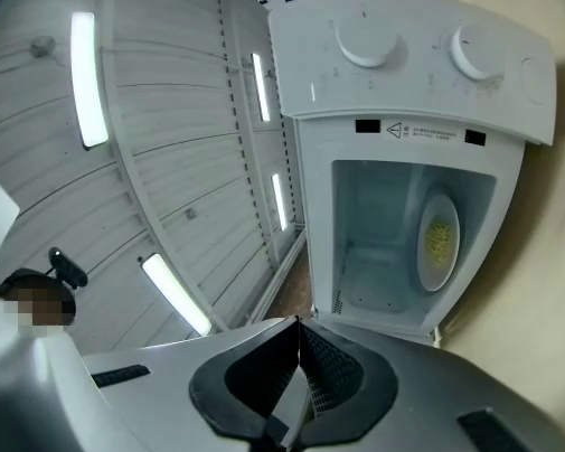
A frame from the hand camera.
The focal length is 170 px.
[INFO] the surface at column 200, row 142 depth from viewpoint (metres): 1.92
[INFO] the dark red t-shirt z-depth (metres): Not in this picture.
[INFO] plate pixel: column 438, row 243
